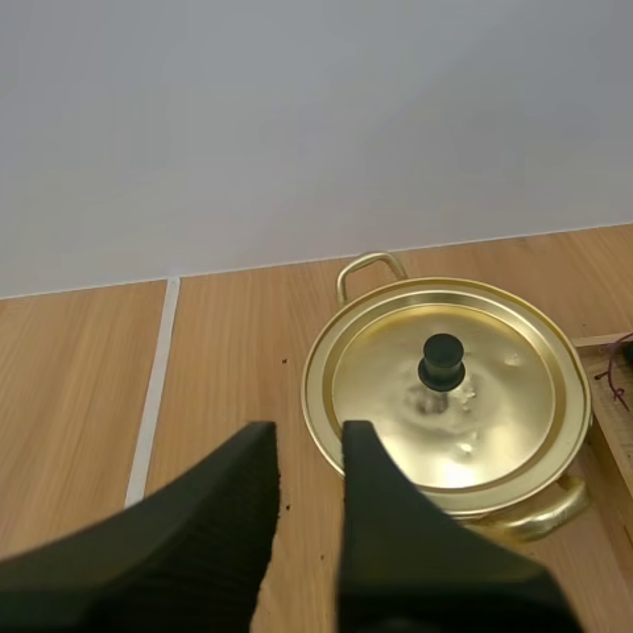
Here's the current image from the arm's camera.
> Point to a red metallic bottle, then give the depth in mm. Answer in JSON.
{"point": null, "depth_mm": null}
> Check whether the camera can see a knob. Answer in JSON.
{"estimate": true}
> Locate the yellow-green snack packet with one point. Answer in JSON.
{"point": null}
